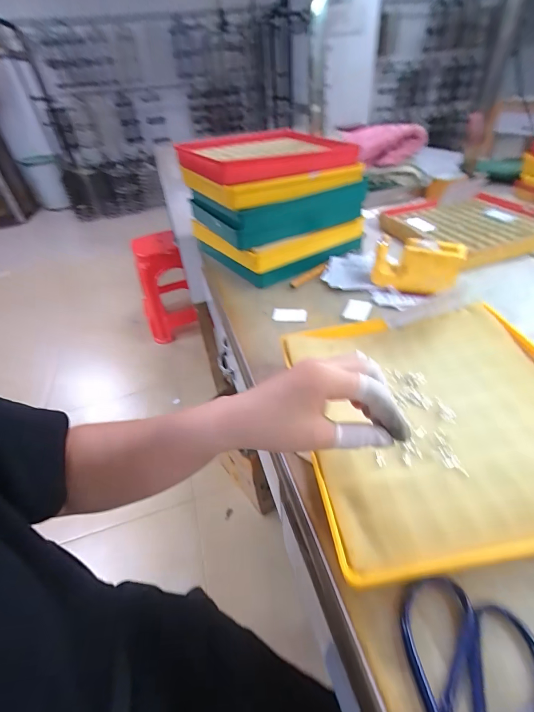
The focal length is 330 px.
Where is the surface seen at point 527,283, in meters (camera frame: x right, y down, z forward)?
(0.418, -0.117, 0.525)

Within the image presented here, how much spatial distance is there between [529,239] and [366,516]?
2.068ft

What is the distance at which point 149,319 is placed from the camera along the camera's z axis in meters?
1.785

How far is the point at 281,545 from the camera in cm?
94.3

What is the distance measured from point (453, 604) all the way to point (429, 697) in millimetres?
55

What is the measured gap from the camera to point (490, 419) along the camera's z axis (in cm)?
31.2

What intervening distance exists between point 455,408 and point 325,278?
1.149 ft

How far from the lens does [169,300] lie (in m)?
2.160

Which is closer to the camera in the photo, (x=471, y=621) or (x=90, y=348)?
(x=471, y=621)

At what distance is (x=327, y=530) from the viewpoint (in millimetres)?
263

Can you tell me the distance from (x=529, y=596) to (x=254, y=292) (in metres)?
0.526

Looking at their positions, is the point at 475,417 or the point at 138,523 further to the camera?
the point at 138,523

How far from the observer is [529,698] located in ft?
0.637

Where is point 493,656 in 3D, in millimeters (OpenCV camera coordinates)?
(145, 193, 210)

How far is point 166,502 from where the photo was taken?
1056mm

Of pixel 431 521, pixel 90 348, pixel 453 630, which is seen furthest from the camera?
pixel 90 348

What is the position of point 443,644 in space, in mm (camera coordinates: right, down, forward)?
(116, 190, 215)

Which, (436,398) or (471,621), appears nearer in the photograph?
(471,621)

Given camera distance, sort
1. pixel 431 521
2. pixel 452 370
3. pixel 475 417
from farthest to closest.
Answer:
pixel 452 370 → pixel 475 417 → pixel 431 521

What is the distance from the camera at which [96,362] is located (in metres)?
1.906

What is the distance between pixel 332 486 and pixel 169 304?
2.093 meters

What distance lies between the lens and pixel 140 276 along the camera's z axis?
5.463 feet

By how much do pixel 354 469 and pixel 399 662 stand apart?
0.404ft
